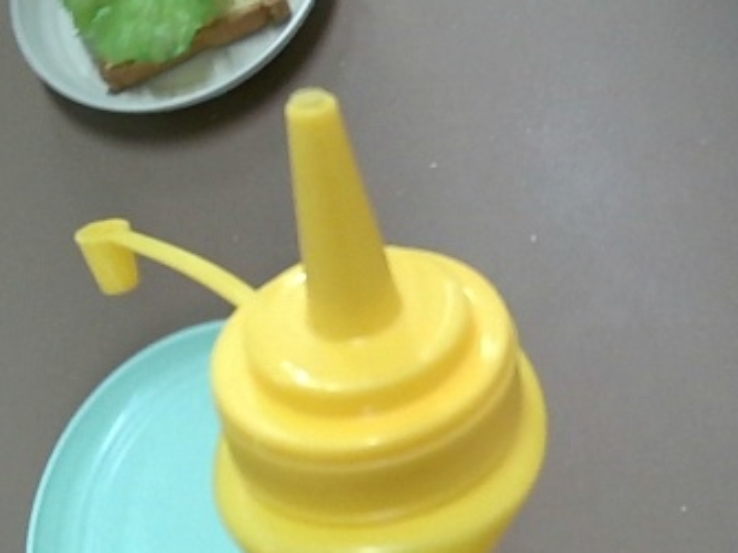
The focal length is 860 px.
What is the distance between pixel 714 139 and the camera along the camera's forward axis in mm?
417

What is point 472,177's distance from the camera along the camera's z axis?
1.475ft

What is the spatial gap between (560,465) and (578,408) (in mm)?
28

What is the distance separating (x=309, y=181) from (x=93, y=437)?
1.274 ft

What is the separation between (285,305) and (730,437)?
13.00 inches

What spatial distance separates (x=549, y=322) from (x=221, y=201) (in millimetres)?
196

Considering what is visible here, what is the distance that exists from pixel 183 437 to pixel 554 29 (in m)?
0.292

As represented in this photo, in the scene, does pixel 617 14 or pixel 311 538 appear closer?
pixel 311 538

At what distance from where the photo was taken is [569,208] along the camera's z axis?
429mm

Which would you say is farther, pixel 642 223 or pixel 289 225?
pixel 289 225

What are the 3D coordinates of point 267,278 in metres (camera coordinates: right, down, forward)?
(-0.052, 0.001, 0.466)

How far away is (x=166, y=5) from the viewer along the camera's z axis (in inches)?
19.63

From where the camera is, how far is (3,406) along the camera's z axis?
487 millimetres

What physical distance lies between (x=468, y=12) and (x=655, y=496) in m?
0.282

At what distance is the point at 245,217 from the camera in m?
0.481

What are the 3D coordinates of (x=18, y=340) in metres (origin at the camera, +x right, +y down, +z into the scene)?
(-0.191, 0.035, 0.498)

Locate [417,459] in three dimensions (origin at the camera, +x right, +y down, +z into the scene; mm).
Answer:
(5, 20, 93)

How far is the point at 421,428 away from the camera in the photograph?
0.302 feet

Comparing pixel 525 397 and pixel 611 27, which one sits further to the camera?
pixel 611 27

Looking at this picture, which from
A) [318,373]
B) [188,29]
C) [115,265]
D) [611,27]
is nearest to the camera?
[318,373]

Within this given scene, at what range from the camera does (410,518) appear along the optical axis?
0.098 m

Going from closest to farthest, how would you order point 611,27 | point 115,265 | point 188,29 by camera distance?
point 115,265, point 611,27, point 188,29

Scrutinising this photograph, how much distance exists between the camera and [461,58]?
473 mm
